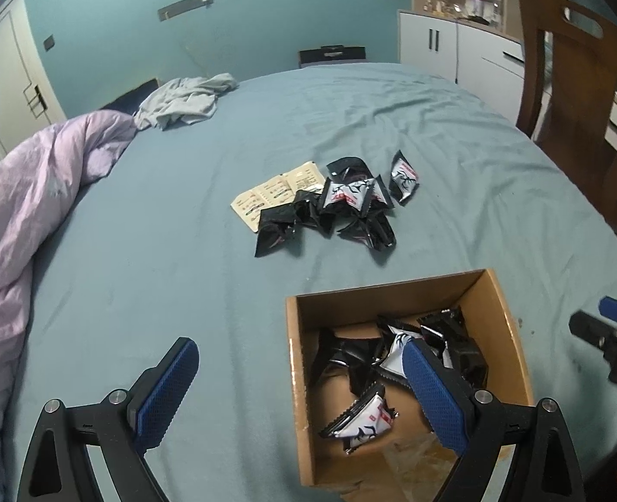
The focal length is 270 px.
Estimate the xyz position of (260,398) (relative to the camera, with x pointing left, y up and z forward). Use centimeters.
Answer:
(4.2, -13.1, 21.0)

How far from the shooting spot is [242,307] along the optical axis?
0.878 ft

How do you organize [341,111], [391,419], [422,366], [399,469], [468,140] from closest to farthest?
[422,366] < [399,469] < [391,419] < [468,140] < [341,111]

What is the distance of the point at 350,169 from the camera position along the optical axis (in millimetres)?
349

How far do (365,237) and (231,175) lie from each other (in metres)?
0.25

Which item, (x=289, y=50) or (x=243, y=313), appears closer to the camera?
(x=243, y=313)

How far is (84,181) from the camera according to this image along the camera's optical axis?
477mm

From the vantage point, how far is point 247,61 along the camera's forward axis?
4.393 feet

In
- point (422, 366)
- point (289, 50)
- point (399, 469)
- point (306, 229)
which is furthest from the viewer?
point (289, 50)

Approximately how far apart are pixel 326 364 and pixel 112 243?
1.247ft

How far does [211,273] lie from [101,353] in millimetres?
183

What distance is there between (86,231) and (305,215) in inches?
16.90

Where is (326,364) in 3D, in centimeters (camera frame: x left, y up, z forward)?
(-1.5, -9.2, 20.3)

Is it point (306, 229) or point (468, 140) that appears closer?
point (306, 229)

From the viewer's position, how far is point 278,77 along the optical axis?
29.19 inches

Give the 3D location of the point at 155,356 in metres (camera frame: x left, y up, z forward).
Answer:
(0.165, -0.112, 0.237)

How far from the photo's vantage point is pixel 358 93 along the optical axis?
1.929 feet

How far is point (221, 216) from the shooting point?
0.35 m

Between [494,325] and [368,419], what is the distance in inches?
5.09

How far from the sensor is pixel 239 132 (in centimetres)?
50.8

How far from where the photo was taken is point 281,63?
1402 millimetres

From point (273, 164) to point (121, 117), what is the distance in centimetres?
55.8

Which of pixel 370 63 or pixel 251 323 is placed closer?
pixel 251 323
